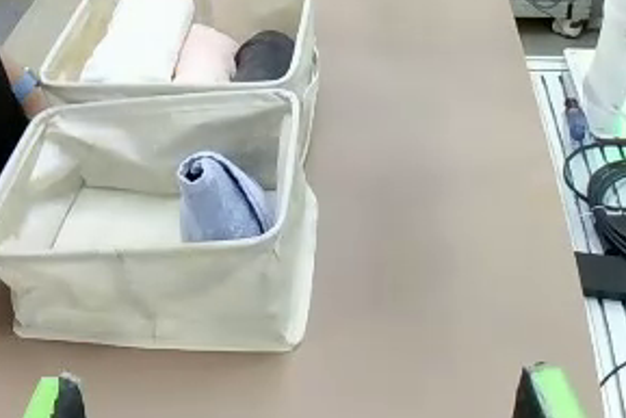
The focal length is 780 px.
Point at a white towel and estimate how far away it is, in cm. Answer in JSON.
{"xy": [150, 20], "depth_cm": 88.5}
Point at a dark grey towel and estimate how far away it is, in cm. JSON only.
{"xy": [263, 50], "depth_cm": 91.4}
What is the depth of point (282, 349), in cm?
68.4
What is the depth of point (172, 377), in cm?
67.3
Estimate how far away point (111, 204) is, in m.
0.839
